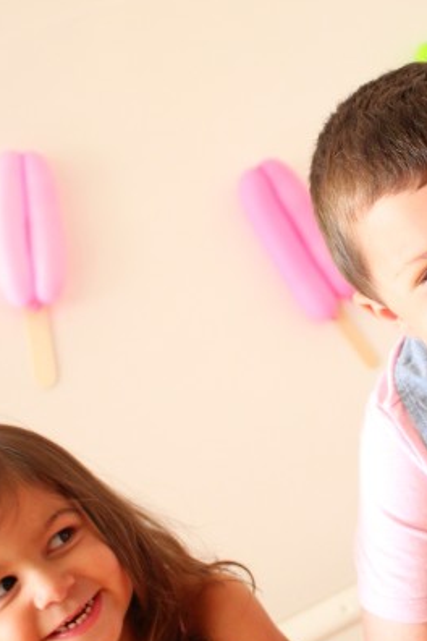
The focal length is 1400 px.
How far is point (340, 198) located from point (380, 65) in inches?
31.3

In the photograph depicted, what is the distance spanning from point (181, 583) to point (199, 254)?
61 centimetres

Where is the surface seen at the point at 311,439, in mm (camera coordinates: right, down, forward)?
(116, 141, 1651)

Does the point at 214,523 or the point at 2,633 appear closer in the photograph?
the point at 2,633

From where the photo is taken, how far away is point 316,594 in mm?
1627

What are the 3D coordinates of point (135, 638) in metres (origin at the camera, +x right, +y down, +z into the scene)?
(-0.06, 0.25, 1.11)

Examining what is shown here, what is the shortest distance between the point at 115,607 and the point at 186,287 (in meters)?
0.64

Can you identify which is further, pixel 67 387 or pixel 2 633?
pixel 67 387

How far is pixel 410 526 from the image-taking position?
1.00 meters

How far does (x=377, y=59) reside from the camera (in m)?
1.74

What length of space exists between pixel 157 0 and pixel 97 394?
1.59 ft

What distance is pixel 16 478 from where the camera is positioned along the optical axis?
1074 millimetres

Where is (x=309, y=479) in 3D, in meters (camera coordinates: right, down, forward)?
(0.11, 0.19, 1.64)

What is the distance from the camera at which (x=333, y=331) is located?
167cm

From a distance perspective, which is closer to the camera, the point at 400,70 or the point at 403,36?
the point at 400,70

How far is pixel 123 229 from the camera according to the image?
1.64 meters

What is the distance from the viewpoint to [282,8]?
1.73 m

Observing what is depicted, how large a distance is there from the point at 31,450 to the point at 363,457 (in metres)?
0.26

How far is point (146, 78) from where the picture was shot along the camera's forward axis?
1676 millimetres

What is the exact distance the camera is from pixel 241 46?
1.71 m

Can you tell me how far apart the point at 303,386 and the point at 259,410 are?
6 centimetres
